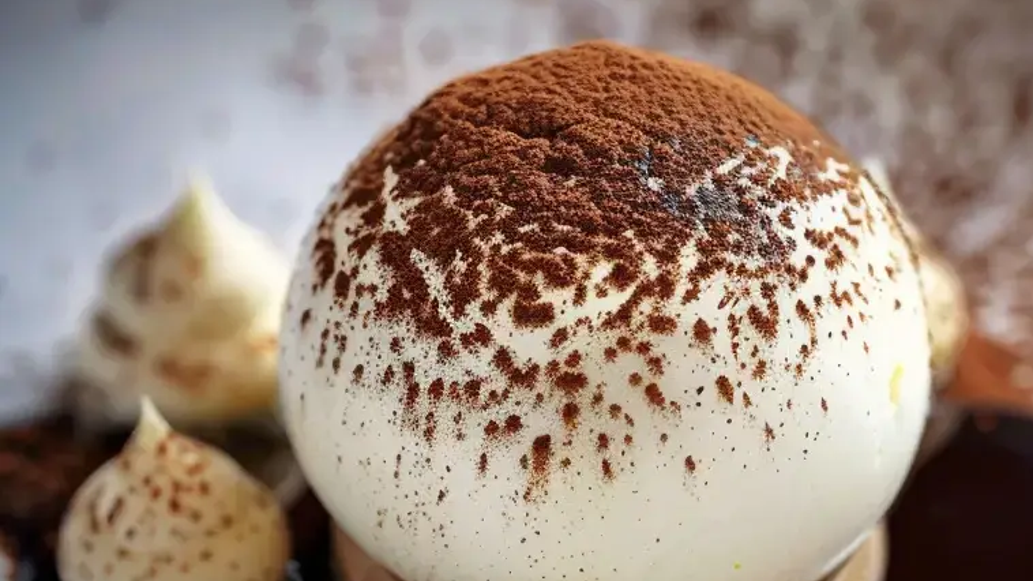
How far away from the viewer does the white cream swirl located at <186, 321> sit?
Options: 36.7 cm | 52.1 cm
36.7 cm
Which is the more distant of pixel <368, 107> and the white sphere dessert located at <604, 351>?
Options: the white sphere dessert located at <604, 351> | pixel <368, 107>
pixel <368, 107>
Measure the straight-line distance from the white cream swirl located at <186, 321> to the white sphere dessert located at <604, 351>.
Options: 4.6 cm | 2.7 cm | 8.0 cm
8.0 cm
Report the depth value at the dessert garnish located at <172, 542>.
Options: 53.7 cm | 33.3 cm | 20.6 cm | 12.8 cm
33.3 cm
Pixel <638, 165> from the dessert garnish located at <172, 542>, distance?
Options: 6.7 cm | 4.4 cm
6.7 cm
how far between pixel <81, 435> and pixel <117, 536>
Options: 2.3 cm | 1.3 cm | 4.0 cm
4.0 cm
